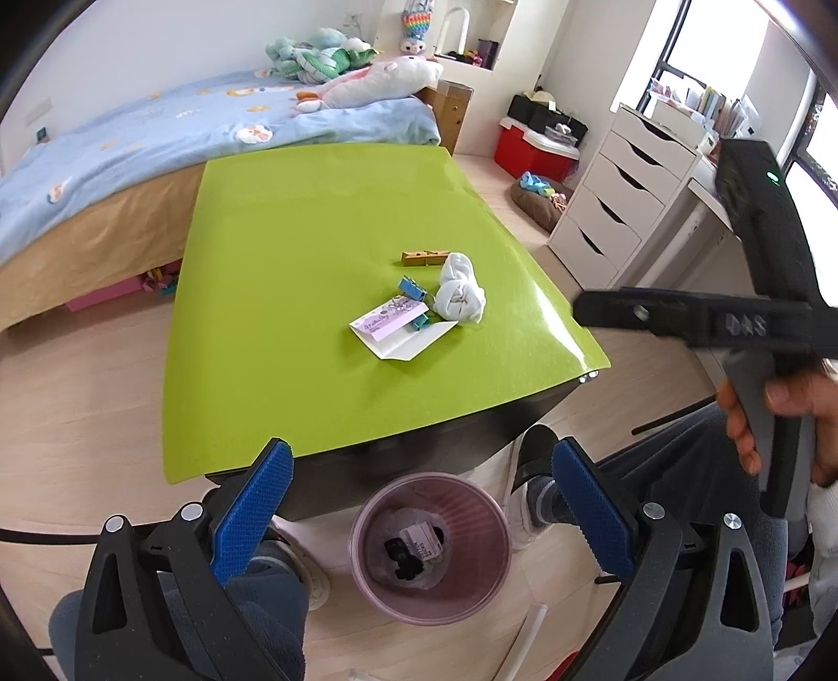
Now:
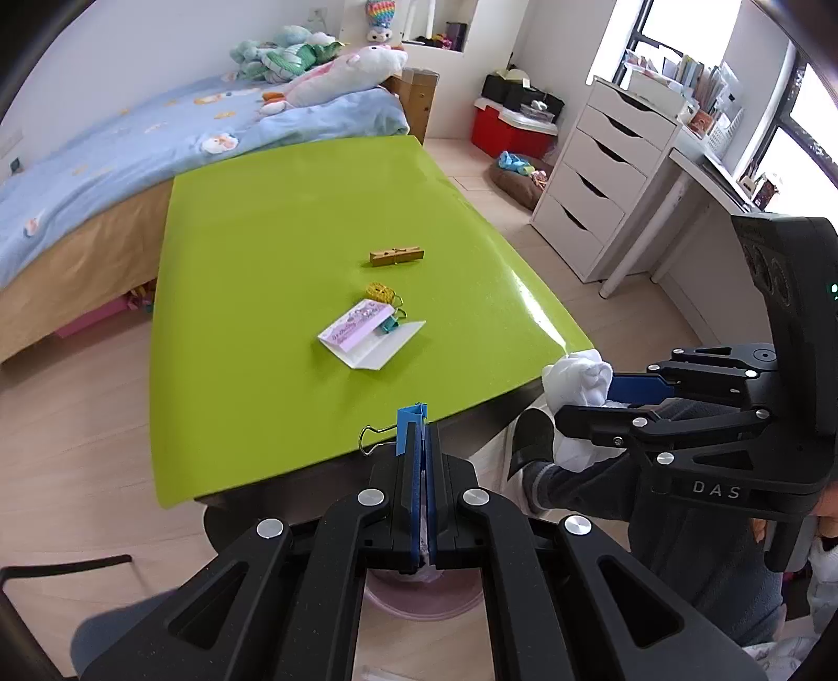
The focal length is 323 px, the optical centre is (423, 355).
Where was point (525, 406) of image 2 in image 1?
[533, 420]
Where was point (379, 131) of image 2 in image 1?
[411, 139]
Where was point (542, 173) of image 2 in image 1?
[562, 196]
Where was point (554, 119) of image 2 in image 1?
[577, 143]
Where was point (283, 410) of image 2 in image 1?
[308, 394]
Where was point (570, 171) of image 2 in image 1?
[590, 195]
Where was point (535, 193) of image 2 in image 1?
[554, 214]
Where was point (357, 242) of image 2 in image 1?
[388, 241]
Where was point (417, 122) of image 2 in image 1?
[448, 134]
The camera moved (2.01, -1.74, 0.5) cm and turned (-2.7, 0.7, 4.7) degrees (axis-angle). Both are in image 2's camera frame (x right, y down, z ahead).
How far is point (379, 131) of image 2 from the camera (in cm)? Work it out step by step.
Same point in image 1: (411, 139)
Lens distortion: too large to triangulate
Depth by eye ≈ 55.8 cm
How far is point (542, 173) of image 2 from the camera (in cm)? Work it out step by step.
Same point in image 1: (562, 196)
Lens distortion: too large to triangulate
Depth by eye ≈ 129.0 cm
